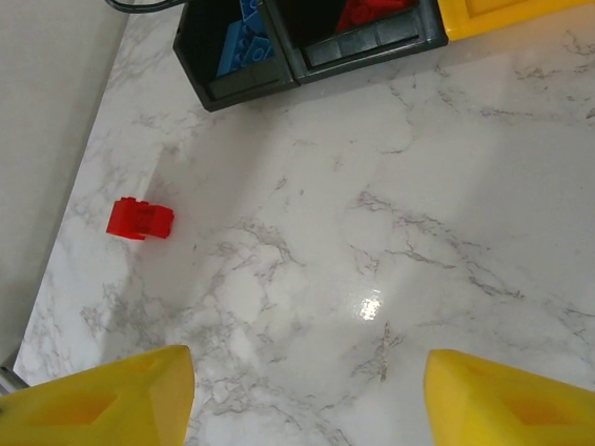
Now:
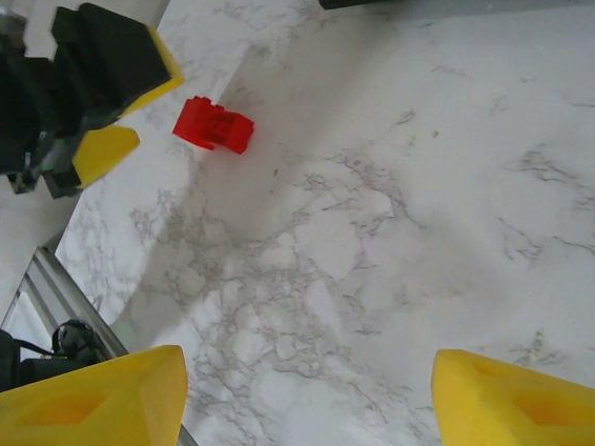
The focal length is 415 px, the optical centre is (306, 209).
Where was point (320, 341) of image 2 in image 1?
[245, 378]
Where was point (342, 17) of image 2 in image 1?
[227, 114]
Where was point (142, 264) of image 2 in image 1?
[96, 355]
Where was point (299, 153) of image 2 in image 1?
[210, 227]
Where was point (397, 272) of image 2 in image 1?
[291, 305]
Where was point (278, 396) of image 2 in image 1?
[220, 436]
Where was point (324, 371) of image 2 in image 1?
[251, 403]
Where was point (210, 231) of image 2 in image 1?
[150, 310]
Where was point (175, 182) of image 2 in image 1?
[116, 274]
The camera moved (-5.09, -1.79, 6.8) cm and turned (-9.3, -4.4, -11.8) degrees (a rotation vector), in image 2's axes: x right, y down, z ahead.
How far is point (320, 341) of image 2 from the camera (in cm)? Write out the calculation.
In image 1: (245, 378)
Lens distortion: small
Corrected for the turn = (245, 378) rotated by (9.3, 4.4, 11.8) degrees = (255, 291)
Disparity in x = 255 − 320 = -65 px
Pixels from centre = 255 − 306 = -51 px
Depth = (focal length × move right − pixels from centre × move ahead) ÷ disparity = (415 × (-5.09) − (-51) × 6.8) ÷ (-65) = (-2112.35 − (-346.8)) ÷ (-65) = -1765.55 ÷ (-65) = 27.2 cm
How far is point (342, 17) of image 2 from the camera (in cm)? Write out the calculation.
In image 1: (227, 114)
Lens distortion: small
Corrected for the turn = (227, 114) rotated by (9.3, 4.4, 11.8) degrees = (285, 30)
Disparity in x = 285 − 342 = -57 px
Pixels from centre = 285 − 306 = -21 px
Depth = (focal length × move right − pixels from centre × move ahead) ÷ disparity = (415 × (-5.09) − (-21) × 6.8) ÷ (-57) = (-2112.35 − (-142.8)) ÷ (-57) = -1969.55 ÷ (-57) = 34.6 cm
